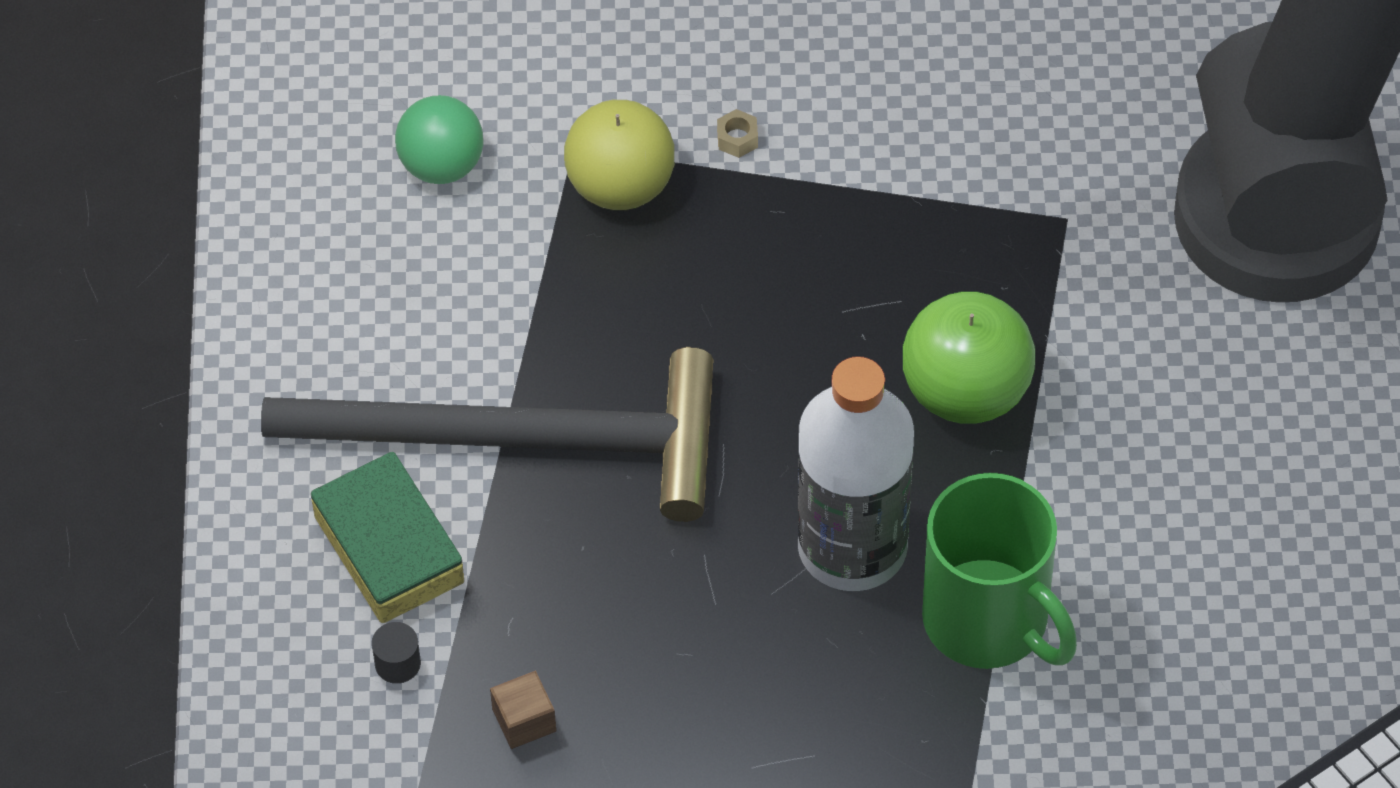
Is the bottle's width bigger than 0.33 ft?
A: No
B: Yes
A
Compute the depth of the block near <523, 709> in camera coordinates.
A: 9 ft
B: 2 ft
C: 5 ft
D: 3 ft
A
